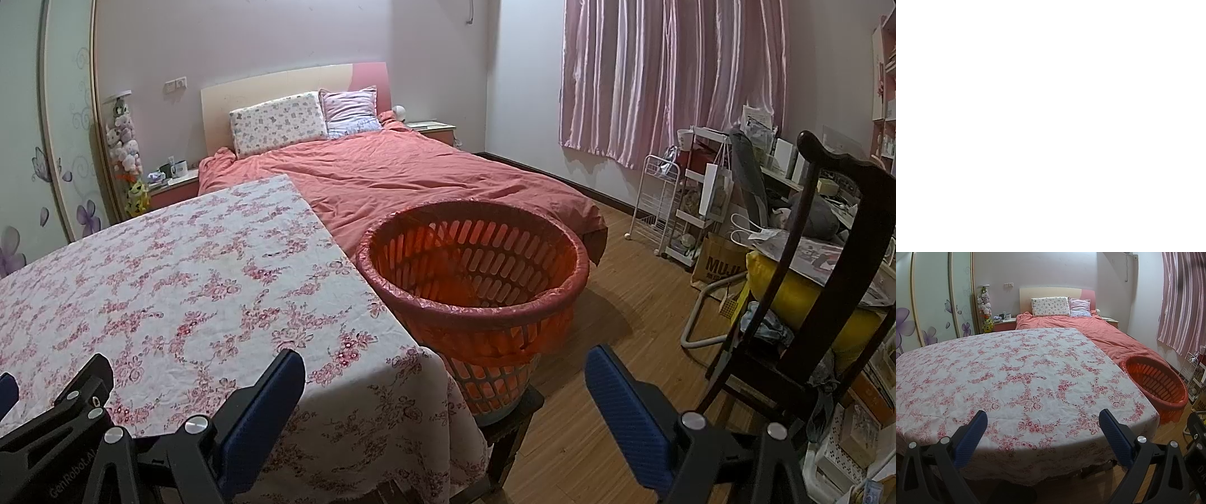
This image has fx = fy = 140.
Q1. Work out how far the spot at (976, 280) is from the camera's viewpoint. Say it as you would aloud.
A1. Six feet

Q2. In terms of distance from the camera, by what margin does the spot at (1032, 308) exceed the desk seen at (1009, 372)? Say it as you would aloud.
A2. Six feet

Q3. From the camera, how far is the spot at (1011, 292)? Say it as you would aloud.
A3. Seven feet

Q4. Camera-to-spot at (1105, 330) range? Say it as you would aloud.
A4. Five feet

Q5. Compute the depth of the spot at (1084, 319) in camera coordinates. Say it as you would aloud.
A5. Seven feet

Q6. Can you tell how far the spot at (1106, 377) is from the camera? Say it as you would aloud.
A6. One foot

Q7. Give the 3D distance separating the spot at (1067, 423) and the spot at (1105, 330). Say it as you would aloud.
A7. Five feet

